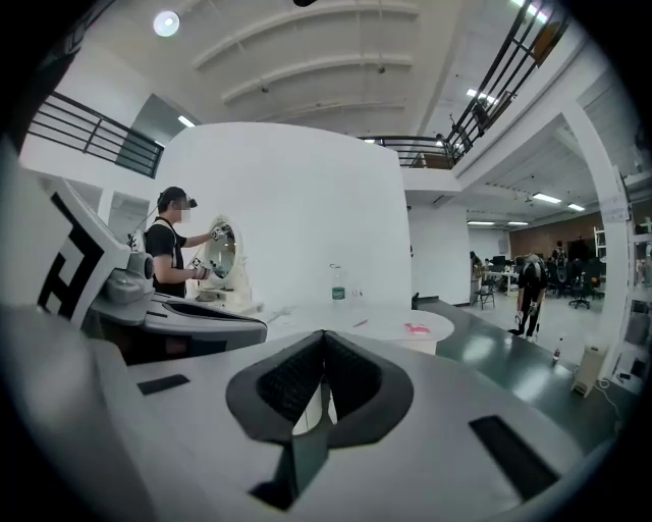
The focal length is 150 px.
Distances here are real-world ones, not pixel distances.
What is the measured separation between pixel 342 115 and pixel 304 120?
1.250 meters

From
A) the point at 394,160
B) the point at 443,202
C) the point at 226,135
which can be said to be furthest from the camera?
the point at 443,202

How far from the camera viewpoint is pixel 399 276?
1.061 meters

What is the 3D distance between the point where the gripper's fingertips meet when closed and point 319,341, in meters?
0.008

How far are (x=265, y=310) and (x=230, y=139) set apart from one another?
6.400 feet

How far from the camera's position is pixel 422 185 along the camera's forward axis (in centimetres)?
239.7

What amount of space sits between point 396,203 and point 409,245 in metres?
0.334

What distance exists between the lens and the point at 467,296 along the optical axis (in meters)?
3.216

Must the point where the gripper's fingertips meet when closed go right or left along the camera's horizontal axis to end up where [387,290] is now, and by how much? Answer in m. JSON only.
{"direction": "right", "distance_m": 0.455}

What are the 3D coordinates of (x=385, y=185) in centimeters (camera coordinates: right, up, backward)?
(46.5, 57.7, -109.5)

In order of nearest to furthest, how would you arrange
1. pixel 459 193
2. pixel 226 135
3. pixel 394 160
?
pixel 394 160 < pixel 226 135 < pixel 459 193

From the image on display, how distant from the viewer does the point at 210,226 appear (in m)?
1.369

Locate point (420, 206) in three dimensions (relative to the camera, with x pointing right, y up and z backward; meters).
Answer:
(2.425, 1.349, -3.502)

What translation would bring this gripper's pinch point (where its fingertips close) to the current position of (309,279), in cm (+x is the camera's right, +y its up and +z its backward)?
(-12.6, -11.2, -107.7)

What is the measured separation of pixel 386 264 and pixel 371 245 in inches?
7.11

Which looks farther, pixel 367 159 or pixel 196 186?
pixel 196 186

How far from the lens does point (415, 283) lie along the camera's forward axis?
350.0 centimetres

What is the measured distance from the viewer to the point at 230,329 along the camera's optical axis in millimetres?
99

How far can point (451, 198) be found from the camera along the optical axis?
8.897ft

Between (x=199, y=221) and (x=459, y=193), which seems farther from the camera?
(x=459, y=193)

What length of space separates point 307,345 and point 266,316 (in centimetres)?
91.9

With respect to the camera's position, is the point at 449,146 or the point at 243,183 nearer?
the point at 243,183

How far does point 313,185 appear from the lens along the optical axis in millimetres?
1176

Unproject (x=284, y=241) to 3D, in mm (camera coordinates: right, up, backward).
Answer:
(-339, 144, -1229)

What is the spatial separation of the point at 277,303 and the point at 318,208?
85.2 cm

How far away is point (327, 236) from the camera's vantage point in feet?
3.786

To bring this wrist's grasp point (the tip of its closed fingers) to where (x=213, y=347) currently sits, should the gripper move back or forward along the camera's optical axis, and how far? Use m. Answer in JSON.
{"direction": "back", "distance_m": 0.022}
